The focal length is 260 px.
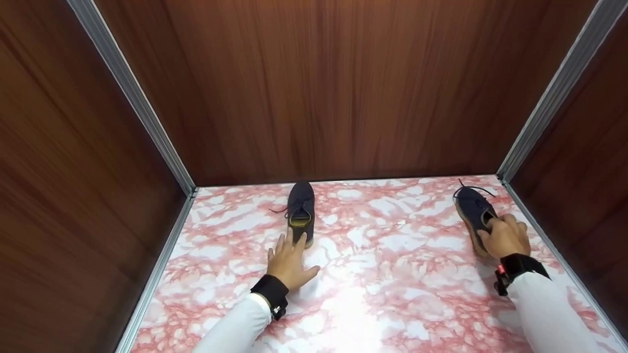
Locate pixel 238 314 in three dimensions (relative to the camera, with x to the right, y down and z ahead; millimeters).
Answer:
(-133, 258, 492)

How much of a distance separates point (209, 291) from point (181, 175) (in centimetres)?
46.3

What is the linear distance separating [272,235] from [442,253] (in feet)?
1.666

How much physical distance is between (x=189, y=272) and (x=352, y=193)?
57.7cm

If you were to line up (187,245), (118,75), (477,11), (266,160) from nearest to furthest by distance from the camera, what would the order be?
(477,11) < (118,75) < (187,245) < (266,160)

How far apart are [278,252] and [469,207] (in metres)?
0.581

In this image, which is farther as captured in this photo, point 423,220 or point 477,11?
point 423,220

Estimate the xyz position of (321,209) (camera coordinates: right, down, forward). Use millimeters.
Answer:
(43, 103, 880)

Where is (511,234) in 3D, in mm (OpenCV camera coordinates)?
(467, 128, 594)

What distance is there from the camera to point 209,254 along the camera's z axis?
30.97 inches

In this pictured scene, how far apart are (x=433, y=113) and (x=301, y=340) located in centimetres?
73.9

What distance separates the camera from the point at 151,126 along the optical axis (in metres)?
0.810

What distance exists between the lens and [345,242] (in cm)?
78.2

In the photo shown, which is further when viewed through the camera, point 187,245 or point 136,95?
point 187,245

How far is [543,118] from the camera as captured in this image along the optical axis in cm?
77.4

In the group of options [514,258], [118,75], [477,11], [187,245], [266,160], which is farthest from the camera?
[266,160]

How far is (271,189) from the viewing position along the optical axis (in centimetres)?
97.3

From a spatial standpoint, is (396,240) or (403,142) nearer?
(396,240)

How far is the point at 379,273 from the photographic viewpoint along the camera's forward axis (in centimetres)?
70.9

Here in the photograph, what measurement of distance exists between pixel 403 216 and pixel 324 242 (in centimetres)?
27.1

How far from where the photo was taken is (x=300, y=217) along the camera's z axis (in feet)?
2.589

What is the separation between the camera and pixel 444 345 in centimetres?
57.8

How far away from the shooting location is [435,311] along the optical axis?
0.628 m
